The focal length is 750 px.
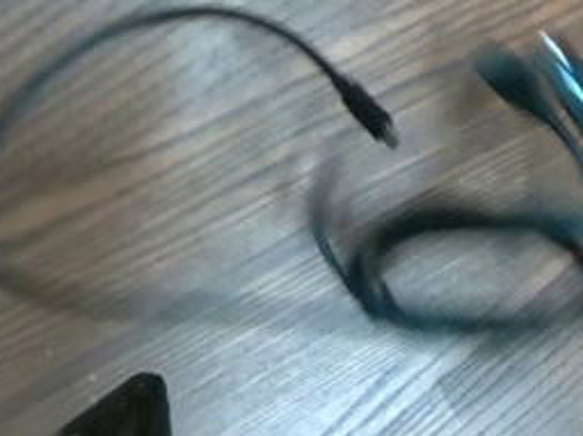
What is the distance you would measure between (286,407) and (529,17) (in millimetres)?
231

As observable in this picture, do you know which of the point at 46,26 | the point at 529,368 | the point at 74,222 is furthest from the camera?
the point at 529,368

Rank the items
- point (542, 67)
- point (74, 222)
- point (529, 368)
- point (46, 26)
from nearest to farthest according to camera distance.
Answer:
point (46, 26), point (74, 222), point (542, 67), point (529, 368)

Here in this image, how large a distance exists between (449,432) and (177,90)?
0.23 metres

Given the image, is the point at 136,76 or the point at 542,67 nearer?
the point at 136,76

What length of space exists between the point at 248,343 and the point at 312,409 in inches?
1.97

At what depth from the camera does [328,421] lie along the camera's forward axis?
38.8 centimetres

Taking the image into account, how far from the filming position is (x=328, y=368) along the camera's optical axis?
38.2 cm

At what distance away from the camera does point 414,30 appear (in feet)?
1.15

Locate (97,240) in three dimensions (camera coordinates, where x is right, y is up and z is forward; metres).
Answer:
(-0.085, -0.009, 0.346)

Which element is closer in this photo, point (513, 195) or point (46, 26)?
point (46, 26)

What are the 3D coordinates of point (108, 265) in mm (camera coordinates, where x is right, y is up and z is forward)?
(-80, -21, 349)

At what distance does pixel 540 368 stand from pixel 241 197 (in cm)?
19.4

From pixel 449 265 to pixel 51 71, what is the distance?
210 mm

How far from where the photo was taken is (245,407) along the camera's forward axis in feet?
1.24

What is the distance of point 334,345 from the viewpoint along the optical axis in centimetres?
37.9

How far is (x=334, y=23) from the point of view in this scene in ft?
1.12

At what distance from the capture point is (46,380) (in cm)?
35.6

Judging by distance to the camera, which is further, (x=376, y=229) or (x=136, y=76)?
(x=376, y=229)

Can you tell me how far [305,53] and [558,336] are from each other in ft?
0.69

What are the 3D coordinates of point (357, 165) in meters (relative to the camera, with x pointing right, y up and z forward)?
(0.033, 0.026, 0.360)

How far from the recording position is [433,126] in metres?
0.36

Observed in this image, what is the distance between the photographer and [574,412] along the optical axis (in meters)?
0.42
